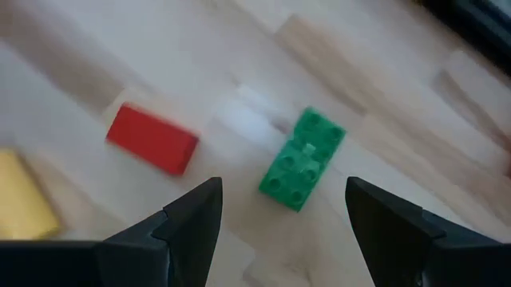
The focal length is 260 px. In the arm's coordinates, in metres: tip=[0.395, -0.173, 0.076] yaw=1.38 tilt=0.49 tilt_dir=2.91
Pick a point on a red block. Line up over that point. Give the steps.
Red block: at (144, 134)
Spot straight below the gripper: (274, 185)
Gap right in the image ≈ -0.085 m
Gap up in the image ≈ 0.033 m
Image right, in the arm's axes = (cos(yaw), sin(yaw)) = (cos(1.38), sin(1.38)) = (0.190, 0.982)
Image up, in the arm's axes = (-sin(yaw), cos(yaw)) = (-0.982, 0.190)
Move = gap right * image right + gap up * image up = -0.085 * (0.190, 0.982) + 0.033 * (-0.982, 0.190) = (-0.049, -0.077) m
New position = tip + move = (0.395, -0.173) + (-0.049, -0.077) = (0.346, -0.250) m
Distance to move = sqrt((-0.049)^2 + (-0.077)^2) = 0.091 m
Already lined up (within 0.02 m)? 0.091 >= 0.02, so no
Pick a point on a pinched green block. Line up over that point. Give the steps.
Pinched green block: at (299, 166)
Spot straight below the gripper: (274, 185)
Gap right in the image ≈ 0.016 m
Gap up in the image ≈ 0.012 m
Image right, in the arm's axes = (cos(yaw), sin(yaw)) = (cos(1.38), sin(1.38)) = (0.190, 0.982)
Image up, in the arm's axes = (-sin(yaw), cos(yaw)) = (-0.982, 0.190)
Move = gap right * image right + gap up * image up = 0.016 * (0.190, 0.982) + 0.012 * (-0.982, 0.190) = (-0.009, 0.018) m
New position = tip + move = (0.395, -0.173) + (-0.009, 0.018) = (0.386, -0.155) m
Distance to move = sqrt((-0.009)^2 + 0.018^2) = 0.02012 m
Already lined up (within 0.02 m)? 0.02012 >= 0.02, so no
